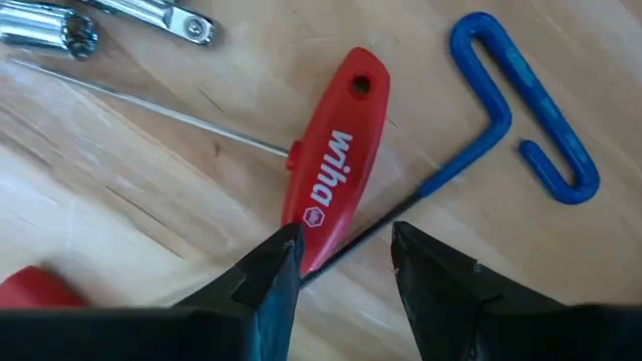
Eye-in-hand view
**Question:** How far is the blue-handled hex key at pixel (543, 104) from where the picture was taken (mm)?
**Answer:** 104

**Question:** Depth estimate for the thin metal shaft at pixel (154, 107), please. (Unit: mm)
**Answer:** 109

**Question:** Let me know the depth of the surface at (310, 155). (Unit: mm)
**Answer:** 99

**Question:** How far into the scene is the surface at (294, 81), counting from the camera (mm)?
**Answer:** 107

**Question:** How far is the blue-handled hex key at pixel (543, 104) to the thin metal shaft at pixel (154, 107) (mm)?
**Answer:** 128

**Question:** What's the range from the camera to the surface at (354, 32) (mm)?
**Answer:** 103

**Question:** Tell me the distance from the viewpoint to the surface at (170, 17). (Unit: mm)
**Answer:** 95

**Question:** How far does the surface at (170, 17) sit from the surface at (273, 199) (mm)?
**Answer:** 65

